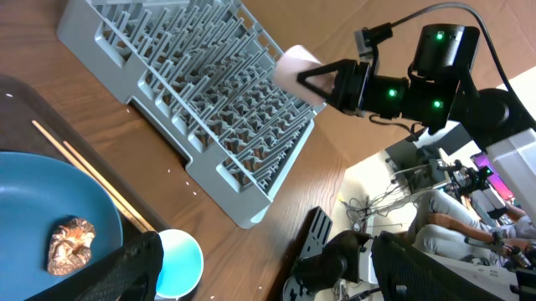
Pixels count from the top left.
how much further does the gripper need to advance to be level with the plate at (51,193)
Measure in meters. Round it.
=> about 0.20 m
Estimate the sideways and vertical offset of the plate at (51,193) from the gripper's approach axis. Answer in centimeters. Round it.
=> left 26 cm; down 12 cm
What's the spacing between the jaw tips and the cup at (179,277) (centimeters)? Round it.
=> about 30 cm
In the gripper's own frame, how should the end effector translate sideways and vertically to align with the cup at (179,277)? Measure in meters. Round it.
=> left 0.11 m; down 0.22 m
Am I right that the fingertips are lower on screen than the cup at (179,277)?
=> no
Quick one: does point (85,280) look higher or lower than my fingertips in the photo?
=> lower
